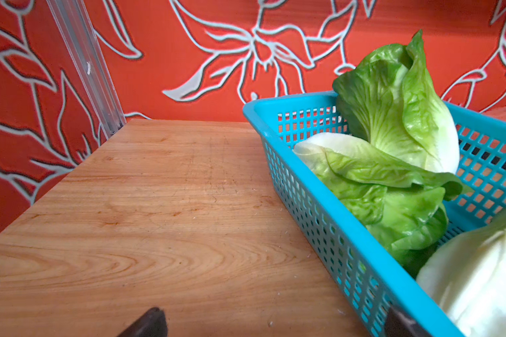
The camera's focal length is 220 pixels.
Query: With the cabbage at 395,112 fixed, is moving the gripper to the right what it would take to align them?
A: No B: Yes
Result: B
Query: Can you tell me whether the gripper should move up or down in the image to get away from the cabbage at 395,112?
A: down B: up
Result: A
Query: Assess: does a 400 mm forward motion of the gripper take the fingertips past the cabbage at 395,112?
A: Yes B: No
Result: A
